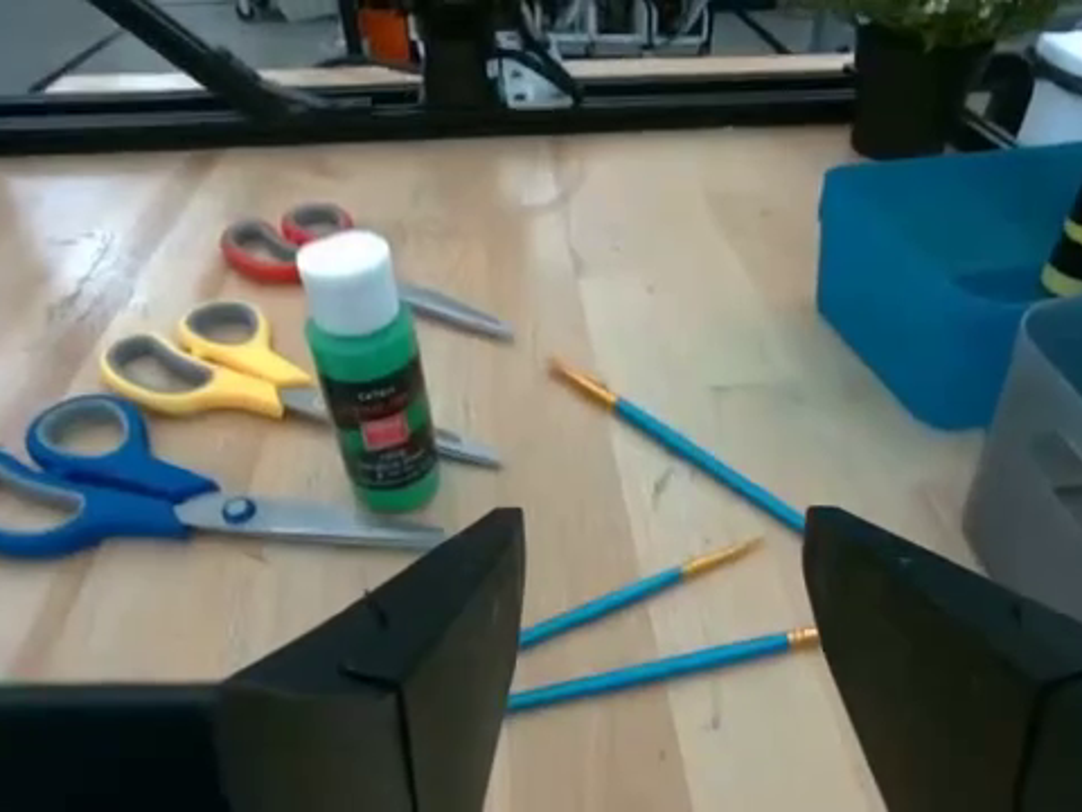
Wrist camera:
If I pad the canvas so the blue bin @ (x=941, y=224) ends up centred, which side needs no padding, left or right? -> left
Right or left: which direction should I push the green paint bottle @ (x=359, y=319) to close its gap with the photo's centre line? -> right
